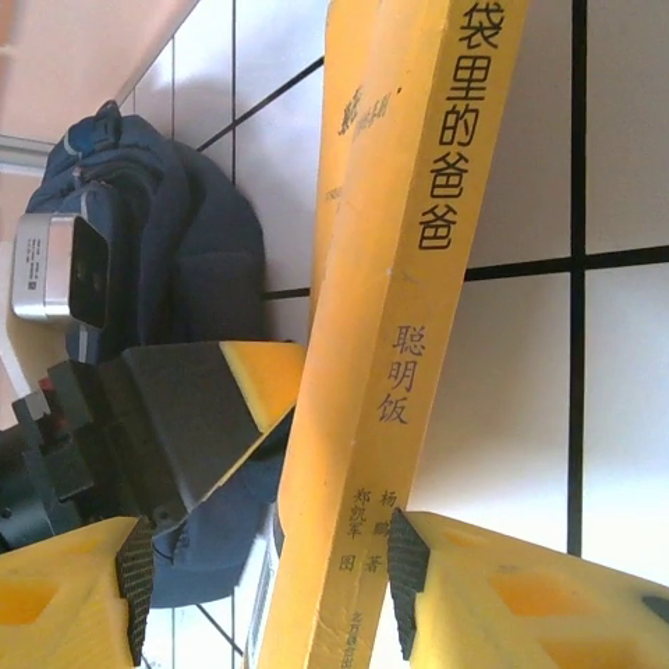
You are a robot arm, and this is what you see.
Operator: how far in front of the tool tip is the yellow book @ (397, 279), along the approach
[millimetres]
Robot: around 18 millimeters
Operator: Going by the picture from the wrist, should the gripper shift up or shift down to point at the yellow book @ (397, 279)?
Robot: up
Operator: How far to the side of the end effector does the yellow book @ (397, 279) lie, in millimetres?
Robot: 21 millimeters to the right
